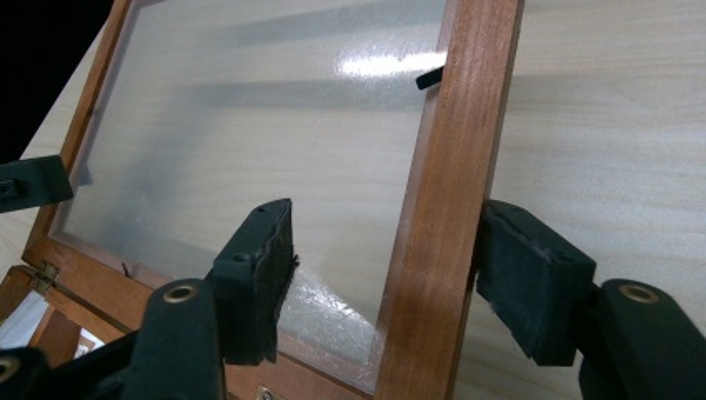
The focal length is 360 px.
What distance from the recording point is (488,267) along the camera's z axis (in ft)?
0.290

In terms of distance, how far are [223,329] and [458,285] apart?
5.3cm

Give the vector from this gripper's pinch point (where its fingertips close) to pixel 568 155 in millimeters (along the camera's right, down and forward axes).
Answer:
(80, -25, 36)

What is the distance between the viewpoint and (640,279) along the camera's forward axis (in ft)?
0.401

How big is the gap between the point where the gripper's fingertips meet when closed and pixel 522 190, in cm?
7.4

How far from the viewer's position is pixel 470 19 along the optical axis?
11.2 centimetres

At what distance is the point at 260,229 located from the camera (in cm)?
8.7

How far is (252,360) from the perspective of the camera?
0.074m

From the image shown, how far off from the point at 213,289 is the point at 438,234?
53mm

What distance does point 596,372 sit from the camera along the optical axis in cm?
6.4

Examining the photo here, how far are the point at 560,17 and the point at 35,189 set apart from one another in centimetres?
27.3

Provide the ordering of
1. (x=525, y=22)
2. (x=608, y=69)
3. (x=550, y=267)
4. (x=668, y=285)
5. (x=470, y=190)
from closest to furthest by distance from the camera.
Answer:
(x=550, y=267) → (x=470, y=190) → (x=668, y=285) → (x=608, y=69) → (x=525, y=22)

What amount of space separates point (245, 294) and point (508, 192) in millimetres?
122

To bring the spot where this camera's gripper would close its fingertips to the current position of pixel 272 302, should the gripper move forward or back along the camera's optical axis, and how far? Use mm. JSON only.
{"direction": "back", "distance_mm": 30}

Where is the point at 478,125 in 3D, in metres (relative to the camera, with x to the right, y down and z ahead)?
(0.033, -0.019, 0.094)

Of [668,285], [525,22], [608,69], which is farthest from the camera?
[525,22]

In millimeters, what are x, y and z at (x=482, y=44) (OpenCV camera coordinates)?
(37, -45, 104)

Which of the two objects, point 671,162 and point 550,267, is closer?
point 550,267

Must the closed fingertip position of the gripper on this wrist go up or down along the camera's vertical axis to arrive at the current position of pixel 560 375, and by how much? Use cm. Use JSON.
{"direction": "down", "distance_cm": 5.2}

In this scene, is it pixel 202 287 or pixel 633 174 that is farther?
pixel 633 174

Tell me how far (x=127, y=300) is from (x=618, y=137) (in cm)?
22.0

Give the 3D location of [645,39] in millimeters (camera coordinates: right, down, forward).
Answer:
(125, -68, 153)

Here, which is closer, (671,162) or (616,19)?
(671,162)

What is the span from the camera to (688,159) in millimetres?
130

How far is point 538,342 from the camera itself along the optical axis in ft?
0.234

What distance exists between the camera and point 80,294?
17.6 centimetres

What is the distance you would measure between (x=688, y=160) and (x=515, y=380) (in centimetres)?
10.0
